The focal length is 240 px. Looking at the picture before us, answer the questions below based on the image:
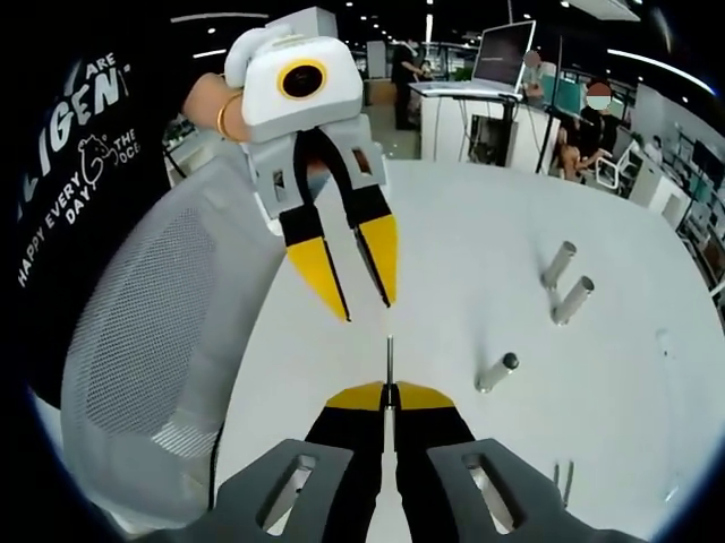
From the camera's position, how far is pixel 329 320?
0.808ft

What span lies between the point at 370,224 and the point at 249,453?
0.223 metres

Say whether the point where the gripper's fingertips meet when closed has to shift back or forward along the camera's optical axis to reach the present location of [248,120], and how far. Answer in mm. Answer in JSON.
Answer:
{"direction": "back", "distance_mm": 19}

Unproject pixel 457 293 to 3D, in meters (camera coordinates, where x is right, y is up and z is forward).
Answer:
(0.088, -0.018, 0.257)

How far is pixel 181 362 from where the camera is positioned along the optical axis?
194 millimetres

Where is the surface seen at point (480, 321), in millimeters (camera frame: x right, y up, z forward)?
(107, -47, 231)

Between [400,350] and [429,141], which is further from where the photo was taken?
[429,141]

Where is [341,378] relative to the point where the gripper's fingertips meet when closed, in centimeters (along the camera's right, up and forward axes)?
(-3.7, -3.1, 7.9)

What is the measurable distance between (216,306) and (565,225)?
0.562 meters

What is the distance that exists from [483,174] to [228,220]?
47.8 cm

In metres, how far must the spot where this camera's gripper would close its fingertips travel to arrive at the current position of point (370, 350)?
0.097

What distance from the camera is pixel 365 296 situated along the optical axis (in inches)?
10.35

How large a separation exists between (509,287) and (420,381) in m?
0.153

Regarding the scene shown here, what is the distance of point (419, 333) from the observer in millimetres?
230

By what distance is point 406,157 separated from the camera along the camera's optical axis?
2.270 m

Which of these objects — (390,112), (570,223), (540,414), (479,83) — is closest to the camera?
(540,414)

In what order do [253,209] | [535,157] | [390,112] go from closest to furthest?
[253,209] < [535,157] < [390,112]

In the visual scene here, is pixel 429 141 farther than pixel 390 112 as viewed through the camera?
No

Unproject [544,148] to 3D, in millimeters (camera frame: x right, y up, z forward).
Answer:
(1215, 936, 1257)

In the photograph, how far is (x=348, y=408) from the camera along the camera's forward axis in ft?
0.265

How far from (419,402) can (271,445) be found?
0.168m

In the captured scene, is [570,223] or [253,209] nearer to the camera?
[253,209]

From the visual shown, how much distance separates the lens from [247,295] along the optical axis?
0.295m

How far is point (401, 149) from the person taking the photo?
2.436m

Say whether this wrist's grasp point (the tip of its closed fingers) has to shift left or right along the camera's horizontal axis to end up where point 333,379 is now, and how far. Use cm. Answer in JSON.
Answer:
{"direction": "left", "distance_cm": 4.4}

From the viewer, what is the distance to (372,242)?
0.413ft

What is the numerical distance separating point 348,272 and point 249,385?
17.2 centimetres
